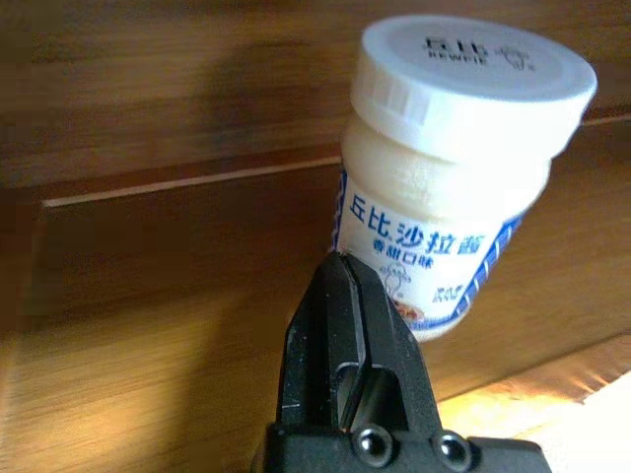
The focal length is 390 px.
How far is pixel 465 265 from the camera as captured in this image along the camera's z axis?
10.8 cm

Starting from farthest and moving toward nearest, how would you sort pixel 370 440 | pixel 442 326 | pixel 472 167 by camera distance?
pixel 442 326 > pixel 472 167 > pixel 370 440

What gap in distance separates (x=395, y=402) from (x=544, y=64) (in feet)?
0.26

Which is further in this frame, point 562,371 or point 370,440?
point 562,371

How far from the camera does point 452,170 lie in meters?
0.08

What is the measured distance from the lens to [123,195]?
0.19 m

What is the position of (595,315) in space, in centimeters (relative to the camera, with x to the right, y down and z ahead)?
(11.5, 3.2, 15.8)

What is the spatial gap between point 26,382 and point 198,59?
13.7cm

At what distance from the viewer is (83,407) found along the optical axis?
0.396 feet

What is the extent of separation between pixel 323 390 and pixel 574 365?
121mm

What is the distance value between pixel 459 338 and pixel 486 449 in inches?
3.48

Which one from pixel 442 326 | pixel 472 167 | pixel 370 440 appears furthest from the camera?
pixel 442 326

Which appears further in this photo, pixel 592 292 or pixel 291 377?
pixel 592 292

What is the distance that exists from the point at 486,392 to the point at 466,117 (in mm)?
98

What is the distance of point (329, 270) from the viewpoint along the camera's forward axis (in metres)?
0.09

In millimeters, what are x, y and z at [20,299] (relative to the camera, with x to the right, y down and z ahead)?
(-113, 24, 147)

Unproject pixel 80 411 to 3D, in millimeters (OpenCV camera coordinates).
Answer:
(-74, 55, 120)

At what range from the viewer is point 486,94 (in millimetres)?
74

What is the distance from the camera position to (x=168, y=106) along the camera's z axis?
0.17m

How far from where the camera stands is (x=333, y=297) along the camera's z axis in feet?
0.27

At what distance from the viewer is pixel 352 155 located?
0.304ft

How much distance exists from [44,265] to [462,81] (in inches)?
6.72
